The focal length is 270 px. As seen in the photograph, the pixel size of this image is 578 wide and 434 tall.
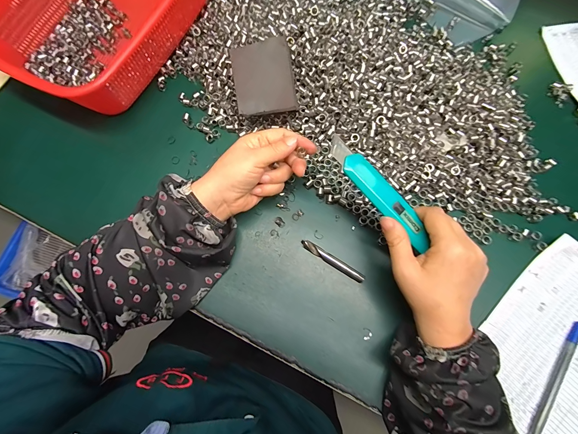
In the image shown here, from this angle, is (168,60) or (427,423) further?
(168,60)

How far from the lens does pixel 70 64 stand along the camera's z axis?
37.9 cm

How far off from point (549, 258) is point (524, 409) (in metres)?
0.162

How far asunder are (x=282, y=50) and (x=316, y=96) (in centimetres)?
6.5

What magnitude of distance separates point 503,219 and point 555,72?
25.8 cm

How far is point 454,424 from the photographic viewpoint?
0.215 m

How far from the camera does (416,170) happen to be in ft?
1.083

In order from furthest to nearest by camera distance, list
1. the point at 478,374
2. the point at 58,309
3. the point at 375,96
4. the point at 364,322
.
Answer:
the point at 375,96 > the point at 364,322 > the point at 58,309 > the point at 478,374

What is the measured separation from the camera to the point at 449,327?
0.226 m

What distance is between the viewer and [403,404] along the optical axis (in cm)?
24.9

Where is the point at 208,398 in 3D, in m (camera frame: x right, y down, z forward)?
(-0.074, 0.167, 0.253)

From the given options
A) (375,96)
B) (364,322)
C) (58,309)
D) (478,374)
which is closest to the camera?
(478,374)

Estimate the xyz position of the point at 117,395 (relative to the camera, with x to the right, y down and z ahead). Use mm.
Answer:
(-145, 150, 232)

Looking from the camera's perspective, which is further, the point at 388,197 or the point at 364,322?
the point at 364,322

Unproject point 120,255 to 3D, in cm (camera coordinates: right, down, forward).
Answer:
(-15.9, 3.6, 26.0)

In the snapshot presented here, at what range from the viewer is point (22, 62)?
376 millimetres

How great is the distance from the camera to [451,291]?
22.3 cm

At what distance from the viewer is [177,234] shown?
25.8 cm

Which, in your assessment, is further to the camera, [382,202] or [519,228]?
[519,228]

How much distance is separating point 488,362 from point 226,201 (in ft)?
0.887

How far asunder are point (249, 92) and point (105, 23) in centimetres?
25.7

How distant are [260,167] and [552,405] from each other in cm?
37.4

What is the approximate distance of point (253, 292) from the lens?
309 mm
